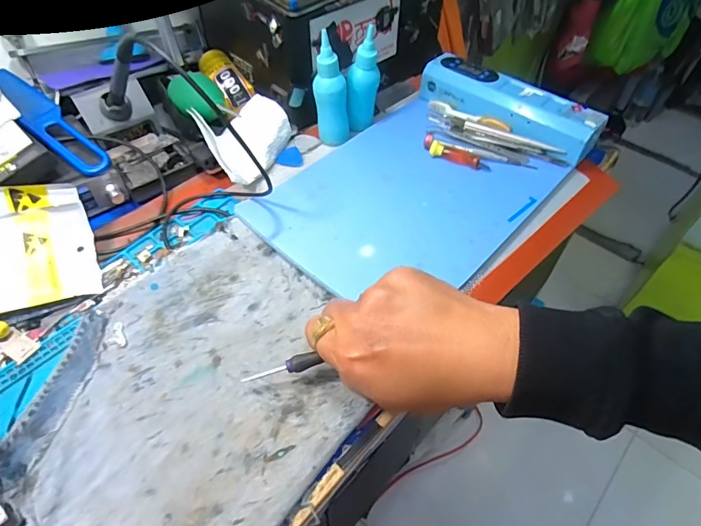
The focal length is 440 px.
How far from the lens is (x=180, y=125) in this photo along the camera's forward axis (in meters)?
0.480

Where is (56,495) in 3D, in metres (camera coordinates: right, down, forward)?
(-0.181, 0.144, 0.275)

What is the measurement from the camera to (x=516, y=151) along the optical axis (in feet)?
1.603

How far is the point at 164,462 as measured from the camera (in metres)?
0.292

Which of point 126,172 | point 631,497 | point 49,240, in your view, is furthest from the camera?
point 631,497

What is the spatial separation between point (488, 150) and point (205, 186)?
1.010ft

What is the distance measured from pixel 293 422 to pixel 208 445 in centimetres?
5.8

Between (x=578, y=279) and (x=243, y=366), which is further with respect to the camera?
(x=578, y=279)

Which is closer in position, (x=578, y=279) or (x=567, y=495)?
(x=567, y=495)

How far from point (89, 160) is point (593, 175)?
52.1 cm

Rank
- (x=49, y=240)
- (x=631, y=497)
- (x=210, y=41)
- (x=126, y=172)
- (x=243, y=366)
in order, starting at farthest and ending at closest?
(x=631, y=497) → (x=210, y=41) → (x=126, y=172) → (x=49, y=240) → (x=243, y=366)

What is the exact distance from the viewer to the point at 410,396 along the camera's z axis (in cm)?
27.2

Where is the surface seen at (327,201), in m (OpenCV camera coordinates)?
(-0.023, -0.061, 0.441)

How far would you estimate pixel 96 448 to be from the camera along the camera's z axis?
11.65 inches

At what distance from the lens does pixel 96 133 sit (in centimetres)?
45.8

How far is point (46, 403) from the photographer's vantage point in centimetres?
31.1

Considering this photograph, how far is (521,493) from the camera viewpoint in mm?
1038

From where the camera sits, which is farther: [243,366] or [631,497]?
[631,497]

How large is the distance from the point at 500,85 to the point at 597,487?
97.6 centimetres

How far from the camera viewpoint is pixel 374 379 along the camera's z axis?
0.274 m

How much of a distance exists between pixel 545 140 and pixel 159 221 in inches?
16.06

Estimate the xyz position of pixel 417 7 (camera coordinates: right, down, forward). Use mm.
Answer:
(81, -307, 535)

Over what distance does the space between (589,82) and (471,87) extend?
1.388 m
